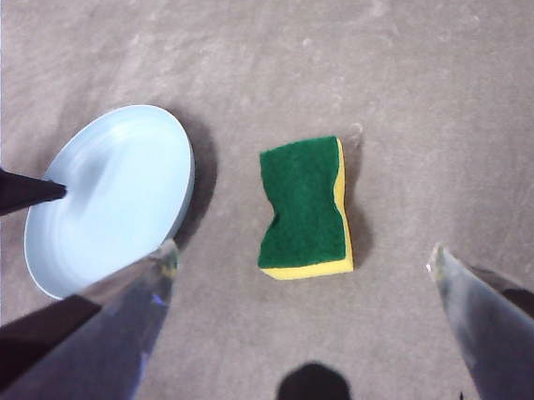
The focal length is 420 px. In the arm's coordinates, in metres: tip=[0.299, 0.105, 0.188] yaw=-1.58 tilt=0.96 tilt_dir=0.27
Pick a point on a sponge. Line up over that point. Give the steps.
Sponge: at (305, 205)
Going straight down, the gripper lands at: (402, 345)
Offset right in the image ≈ -0.054 m
Offset up in the image ≈ 0.092 m
Image right, in the arm's axes = (cos(yaw), sin(yaw)) = (cos(-1.58), sin(-1.58)) = (-0.009, -1.000)
Image up, in the arm's axes = (-sin(yaw), cos(yaw)) = (1.000, -0.009)
Move = offset right × image right + offset up × image up = -0.054 × (-0.009, -1.000) + 0.092 × (1.000, -0.009) = (0.092, 0.053) m
New position = tip + move = (0.299, 0.105) + (0.092, 0.053) = (0.391, 0.158) m
Distance to move = √(0.092² + 0.053²) = 0.106 m
Lined up before moving (within 0.02 m)? 0.106 ≥ 0.02, so no
